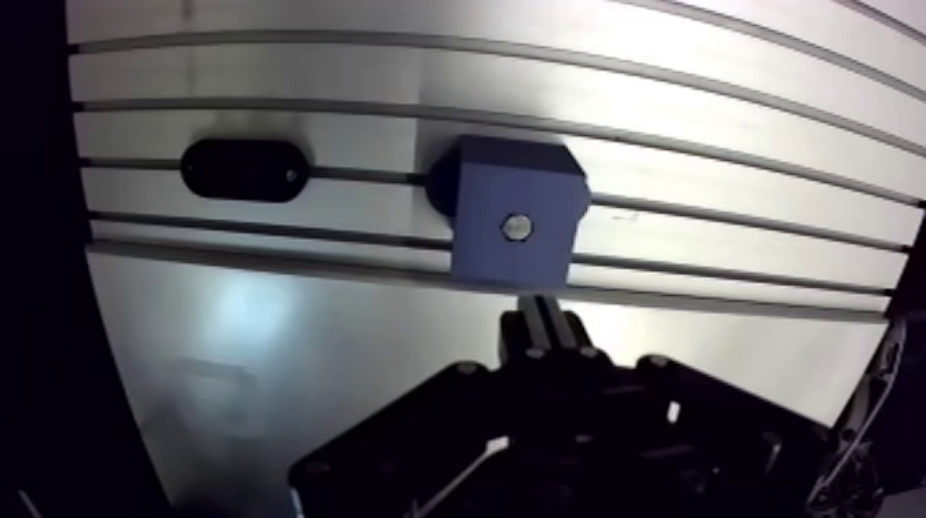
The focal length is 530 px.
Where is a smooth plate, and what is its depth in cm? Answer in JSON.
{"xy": [319, 345], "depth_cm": 43.5}
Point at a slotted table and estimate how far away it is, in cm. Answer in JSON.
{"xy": [715, 207], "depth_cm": 37.4}
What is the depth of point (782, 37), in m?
0.31
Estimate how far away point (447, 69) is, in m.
0.34
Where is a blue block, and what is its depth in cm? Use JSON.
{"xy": [482, 252], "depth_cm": 32.4}
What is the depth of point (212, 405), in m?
0.48
